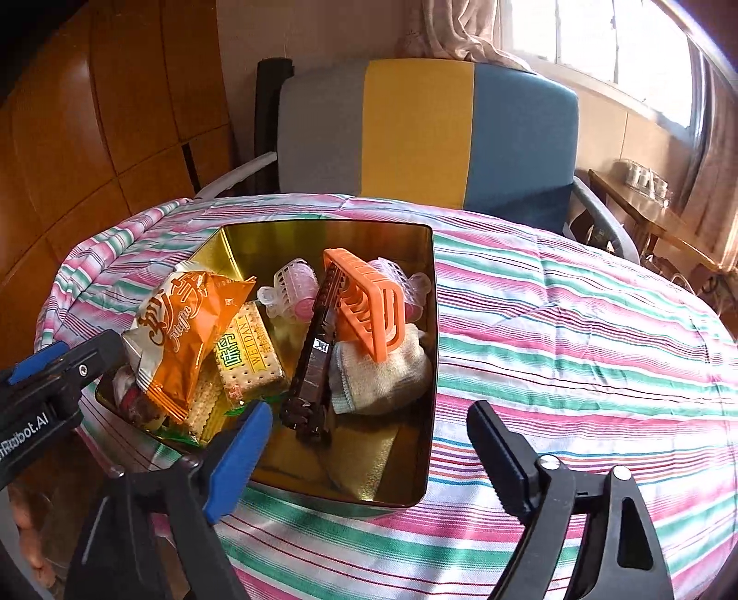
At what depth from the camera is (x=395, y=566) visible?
125 mm

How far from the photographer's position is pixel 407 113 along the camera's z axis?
73.8 centimetres

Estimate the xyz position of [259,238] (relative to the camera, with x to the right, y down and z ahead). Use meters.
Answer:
(-0.140, -0.111, 0.335)

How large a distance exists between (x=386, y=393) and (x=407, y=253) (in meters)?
0.19

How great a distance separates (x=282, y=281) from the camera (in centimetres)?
26.1

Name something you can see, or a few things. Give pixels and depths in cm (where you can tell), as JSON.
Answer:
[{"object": "orange plastic rack", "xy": [369, 304]}, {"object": "folded cloth", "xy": [382, 374], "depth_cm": 17.4}, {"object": "side table", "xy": [646, 203]}, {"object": "gold tin box", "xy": [426, 369], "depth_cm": 18.0}, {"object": "orange snack bag", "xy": [184, 333], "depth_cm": 15.7}, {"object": "black comb", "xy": [313, 364], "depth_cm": 18.6}]

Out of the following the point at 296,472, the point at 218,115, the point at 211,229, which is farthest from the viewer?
the point at 218,115

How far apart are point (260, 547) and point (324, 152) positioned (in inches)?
43.47

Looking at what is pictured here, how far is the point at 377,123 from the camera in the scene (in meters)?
0.79

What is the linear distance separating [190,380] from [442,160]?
93.1 cm

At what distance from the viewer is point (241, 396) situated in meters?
0.18

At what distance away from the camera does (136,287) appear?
0.34m

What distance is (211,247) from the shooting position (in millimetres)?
310

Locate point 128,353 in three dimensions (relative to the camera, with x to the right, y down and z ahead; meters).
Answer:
(-0.173, 0.021, 0.151)

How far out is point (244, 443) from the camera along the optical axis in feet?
0.27

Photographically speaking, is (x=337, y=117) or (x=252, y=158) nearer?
(x=337, y=117)

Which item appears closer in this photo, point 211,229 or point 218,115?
point 211,229

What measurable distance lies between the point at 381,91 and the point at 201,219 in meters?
0.73
